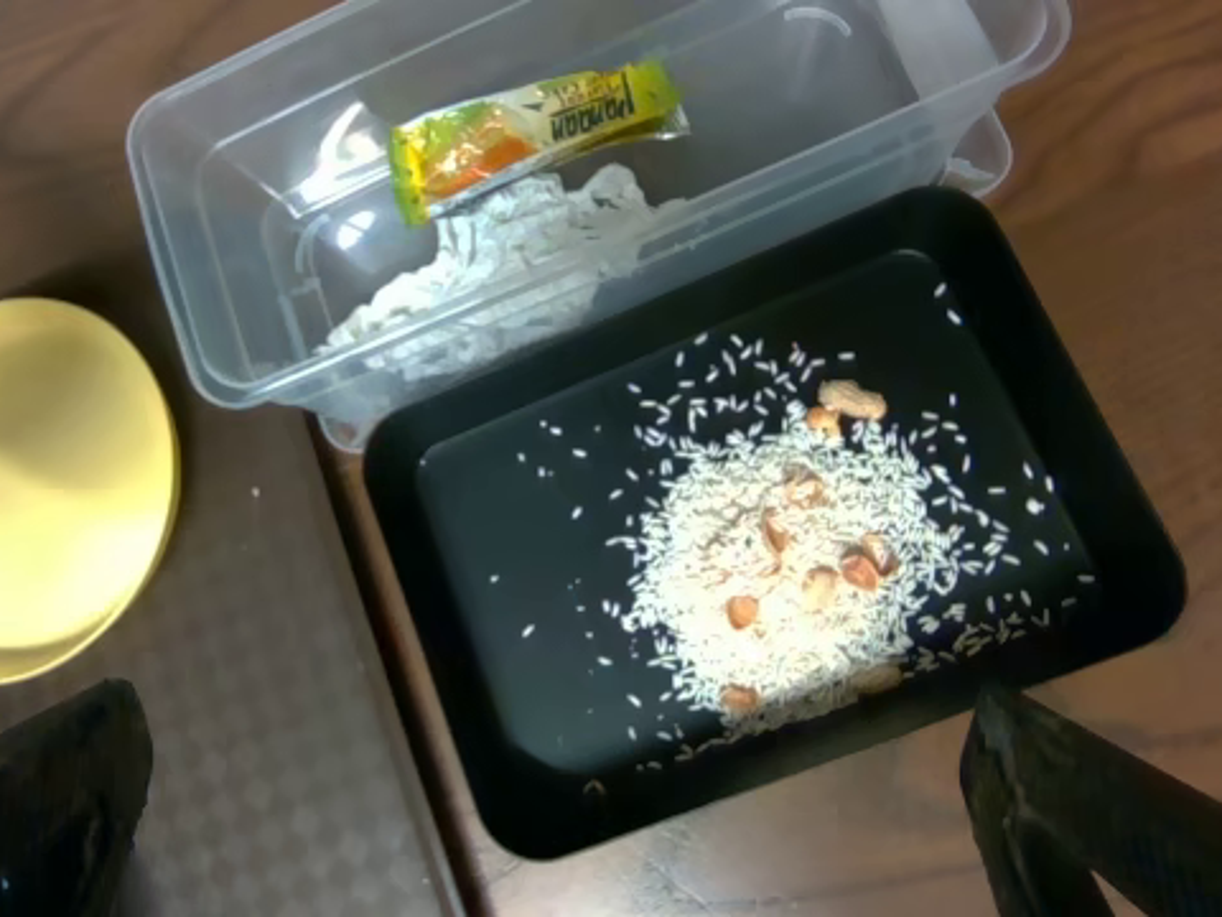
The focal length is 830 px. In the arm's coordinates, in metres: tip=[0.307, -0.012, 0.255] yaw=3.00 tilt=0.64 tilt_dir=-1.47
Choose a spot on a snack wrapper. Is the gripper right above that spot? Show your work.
Snack wrapper: pixel (477, 143)
Going straight down, the gripper lands at: (656, 655)
Offset right in the picture ≈ -0.074 m
Offset up in the picture ≈ 0.221 m
Picture right, in the arm's axes = (cos(yaw), sin(yaw)) = (cos(3.00), sin(3.00)) = (-0.990, 0.141)
Picture up, in the arm's axes = (-sin(yaw), cos(yaw)) = (-0.141, -0.990)
Move = offset right * picture right + offset up * picture up = -0.074 * (-0.990, 0.141) + 0.221 * (-0.141, -0.990) = (0.042, -0.229) m
Goal = tip + move = (0.307, -0.012) + (0.042, -0.229) = (0.349, -0.241) m
Length of the move = sqrt(0.042^2 + (-0.229)^2) = 0.233 m
Lined up (within 0.02 m)? 0.233 >= 0.02, so no
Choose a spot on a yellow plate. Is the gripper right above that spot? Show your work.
Yellow plate: pixel (6, 492)
Going straight down, the gripper lands at: (656, 655)
Offset right in the picture ≈ -0.321 m
Offset up in the picture ≈ 0.071 m
Picture right, in the arm's axes = (cos(yaw), sin(yaw)) = (cos(3.00), sin(3.00)) = (-0.990, 0.141)
Picture up, in the arm's axes = (-sin(yaw), cos(yaw)) = (-0.141, -0.990)
Move = offset right * picture right + offset up * picture up = -0.321 * (-0.990, 0.141) + 0.071 * (-0.141, -0.990) = (0.308, -0.116) m
Goal = tip + move = (0.307, -0.012) + (0.308, -0.116) = (0.615, -0.128) m
Length of the move = sqrt(0.308^2 + (-0.116)^2) = 0.329 m
Lined up (within 0.02 m)? 0.329 >= 0.02, so no
